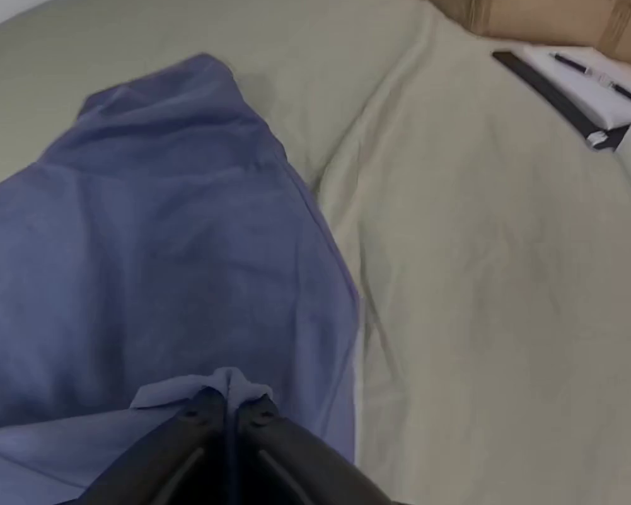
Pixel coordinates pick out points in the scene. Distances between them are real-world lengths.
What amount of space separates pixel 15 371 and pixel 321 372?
0.178 meters

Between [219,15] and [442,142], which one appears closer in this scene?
[442,142]

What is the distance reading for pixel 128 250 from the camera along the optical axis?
0.192 m

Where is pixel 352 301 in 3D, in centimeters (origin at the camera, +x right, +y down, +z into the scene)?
(2.0, 2.5, 18.8)

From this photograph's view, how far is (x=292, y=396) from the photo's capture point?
161mm

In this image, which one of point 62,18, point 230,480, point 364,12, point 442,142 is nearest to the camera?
point 230,480

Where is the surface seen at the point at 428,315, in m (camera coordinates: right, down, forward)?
(0.063, 0.034, 0.190)

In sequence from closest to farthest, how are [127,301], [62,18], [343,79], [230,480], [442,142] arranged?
[230,480] < [127,301] < [442,142] < [343,79] < [62,18]

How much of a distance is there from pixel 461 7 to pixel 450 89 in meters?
0.197

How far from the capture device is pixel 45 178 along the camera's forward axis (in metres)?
0.209

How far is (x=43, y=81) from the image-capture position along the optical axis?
326 mm

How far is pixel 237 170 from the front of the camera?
221mm

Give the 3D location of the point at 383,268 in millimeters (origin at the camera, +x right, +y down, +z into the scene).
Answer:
(39, 9, 204)

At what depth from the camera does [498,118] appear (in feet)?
0.927

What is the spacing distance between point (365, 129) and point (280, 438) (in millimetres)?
232

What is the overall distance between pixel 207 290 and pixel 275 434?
11.9cm

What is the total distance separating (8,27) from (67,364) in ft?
2.930

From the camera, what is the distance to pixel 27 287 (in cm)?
17.6

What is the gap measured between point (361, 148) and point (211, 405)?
0.208m

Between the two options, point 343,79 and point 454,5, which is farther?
point 454,5

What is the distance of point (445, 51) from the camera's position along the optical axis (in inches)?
13.39

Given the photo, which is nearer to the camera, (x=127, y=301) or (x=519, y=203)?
(x=127, y=301)

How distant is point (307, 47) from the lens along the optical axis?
0.332 m
